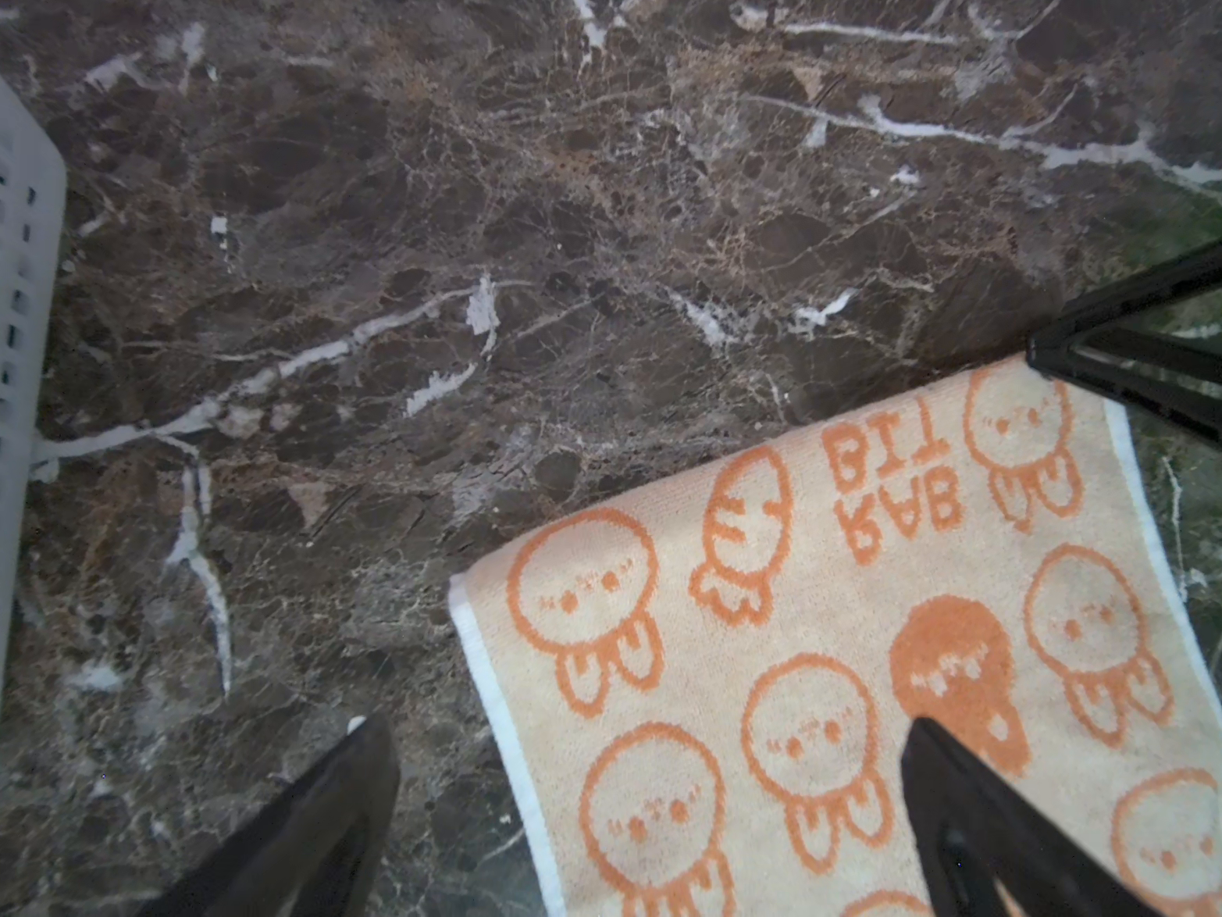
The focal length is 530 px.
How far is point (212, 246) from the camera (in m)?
0.189
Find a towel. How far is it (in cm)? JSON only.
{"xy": [714, 641], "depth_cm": 18.5}
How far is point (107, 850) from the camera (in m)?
0.162
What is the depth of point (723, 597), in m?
0.187
